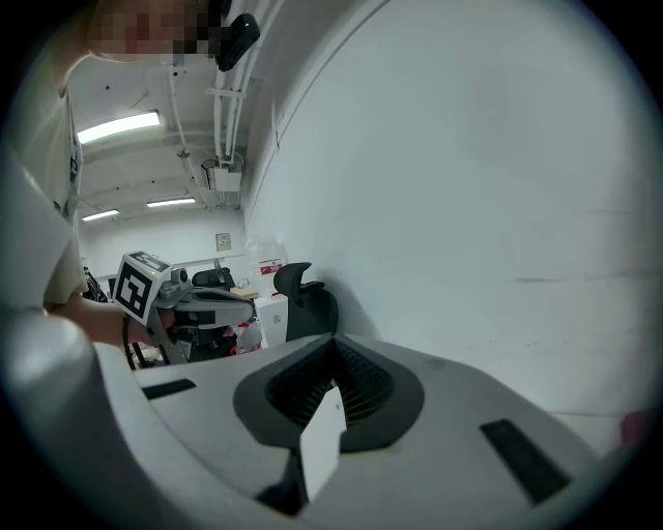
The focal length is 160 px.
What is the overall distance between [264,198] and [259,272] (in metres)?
1.068

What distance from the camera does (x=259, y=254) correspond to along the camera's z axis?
3.877 ft

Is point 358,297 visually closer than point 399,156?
No

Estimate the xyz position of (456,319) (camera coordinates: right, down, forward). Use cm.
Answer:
(29.5, 13.8, 30.3)

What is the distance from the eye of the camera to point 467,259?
0.902ft

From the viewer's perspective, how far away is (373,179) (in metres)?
0.453

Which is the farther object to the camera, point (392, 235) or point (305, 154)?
point (305, 154)

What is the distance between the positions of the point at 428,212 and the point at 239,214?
6.375 meters

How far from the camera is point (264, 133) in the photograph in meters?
1.561

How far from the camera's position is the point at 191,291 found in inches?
7.49

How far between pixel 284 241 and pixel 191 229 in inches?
215.03

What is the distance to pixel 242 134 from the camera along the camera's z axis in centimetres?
222.0

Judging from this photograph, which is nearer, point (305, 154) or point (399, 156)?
point (399, 156)

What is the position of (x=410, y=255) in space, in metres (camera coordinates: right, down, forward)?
(0.211, -0.017, 0.394)

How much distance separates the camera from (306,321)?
70.1cm

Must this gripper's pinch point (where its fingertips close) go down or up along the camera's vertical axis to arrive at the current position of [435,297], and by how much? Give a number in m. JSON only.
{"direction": "down", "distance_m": 0.038}

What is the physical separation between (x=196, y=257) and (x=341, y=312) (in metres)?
6.080

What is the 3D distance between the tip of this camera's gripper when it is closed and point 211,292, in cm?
21.3

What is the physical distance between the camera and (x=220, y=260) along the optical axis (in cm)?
496.5

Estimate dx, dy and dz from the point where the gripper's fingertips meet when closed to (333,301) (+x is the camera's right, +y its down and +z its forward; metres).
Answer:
(0.010, 0.088, 0.428)

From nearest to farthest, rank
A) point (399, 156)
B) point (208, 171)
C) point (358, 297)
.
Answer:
point (399, 156)
point (358, 297)
point (208, 171)

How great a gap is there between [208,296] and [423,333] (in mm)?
504

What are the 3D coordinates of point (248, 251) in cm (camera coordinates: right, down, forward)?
(-69.8, -8.6, 120.4)

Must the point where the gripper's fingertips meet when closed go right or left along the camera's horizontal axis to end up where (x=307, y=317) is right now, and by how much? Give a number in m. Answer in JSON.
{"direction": "left", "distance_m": 0.110}

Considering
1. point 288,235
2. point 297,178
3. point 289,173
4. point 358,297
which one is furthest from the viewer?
point 288,235

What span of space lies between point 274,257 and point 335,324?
0.904m

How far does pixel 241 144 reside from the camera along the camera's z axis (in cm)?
241.9
